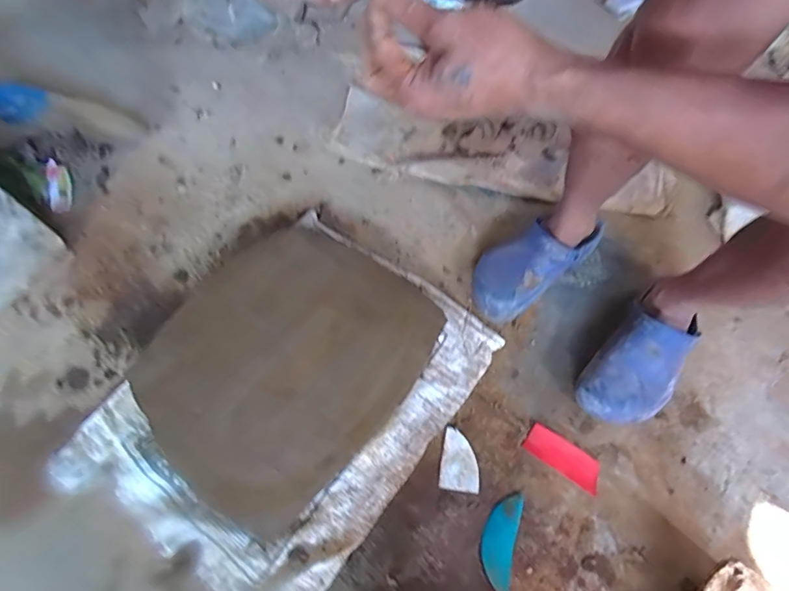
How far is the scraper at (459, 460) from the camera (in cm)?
62.8
